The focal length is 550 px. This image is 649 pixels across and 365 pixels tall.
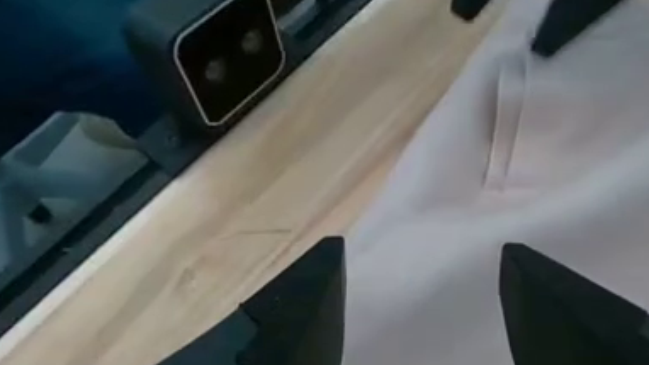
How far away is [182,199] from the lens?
20.8 centimetres

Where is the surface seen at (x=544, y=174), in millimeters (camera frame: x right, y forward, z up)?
(82, 198, 3)

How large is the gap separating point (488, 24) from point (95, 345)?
19.8cm

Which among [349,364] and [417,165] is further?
[417,165]

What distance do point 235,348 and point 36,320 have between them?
0.153 meters

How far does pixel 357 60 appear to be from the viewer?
236mm

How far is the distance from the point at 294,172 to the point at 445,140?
59mm

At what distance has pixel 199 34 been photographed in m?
0.182

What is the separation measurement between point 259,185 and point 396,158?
5.2 centimetres

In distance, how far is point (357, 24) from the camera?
9.71 inches

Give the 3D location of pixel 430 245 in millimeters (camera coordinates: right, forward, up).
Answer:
(37, 188, -22)

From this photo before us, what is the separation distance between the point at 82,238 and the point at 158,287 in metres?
0.038

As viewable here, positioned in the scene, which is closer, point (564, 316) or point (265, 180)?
point (564, 316)

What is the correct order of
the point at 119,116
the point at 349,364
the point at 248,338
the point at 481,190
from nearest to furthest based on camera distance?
the point at 248,338 < the point at 349,364 < the point at 481,190 < the point at 119,116

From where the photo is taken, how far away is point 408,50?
23.6cm

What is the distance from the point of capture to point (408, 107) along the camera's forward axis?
21.9cm

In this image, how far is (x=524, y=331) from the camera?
0.091 metres

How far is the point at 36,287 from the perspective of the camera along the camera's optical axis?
0.643 feet

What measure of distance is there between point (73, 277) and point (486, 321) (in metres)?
0.139

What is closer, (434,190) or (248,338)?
(248,338)

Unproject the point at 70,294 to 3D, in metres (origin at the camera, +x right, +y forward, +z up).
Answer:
(-0.084, 0.193, -0.037)

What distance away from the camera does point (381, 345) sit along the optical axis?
173 mm

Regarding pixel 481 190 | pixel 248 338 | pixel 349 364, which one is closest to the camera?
pixel 248 338
